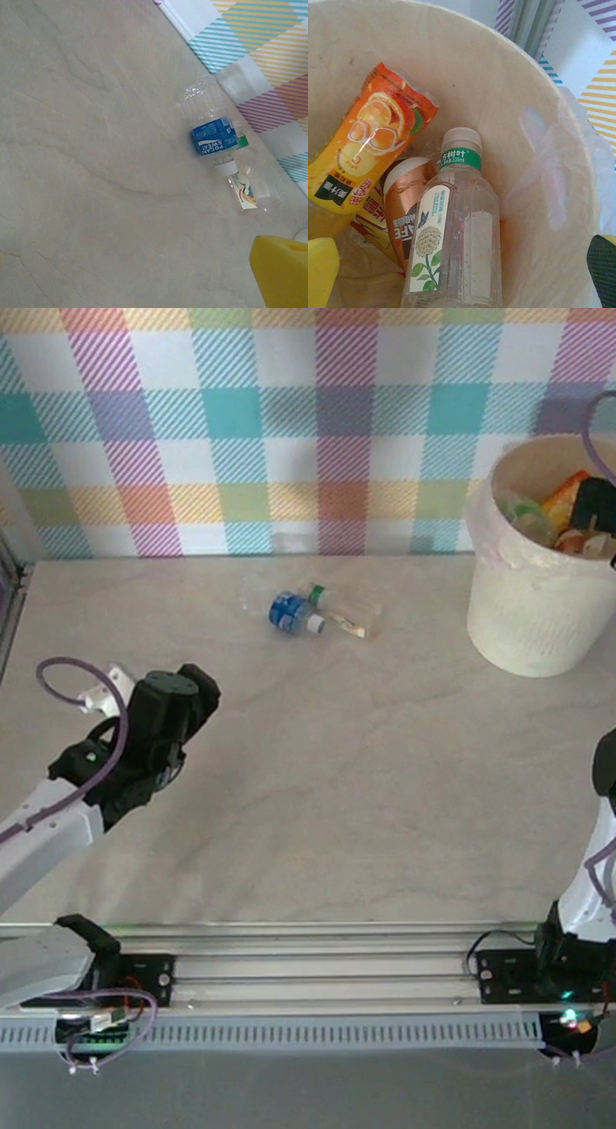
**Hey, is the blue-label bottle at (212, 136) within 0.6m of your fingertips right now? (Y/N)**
Y

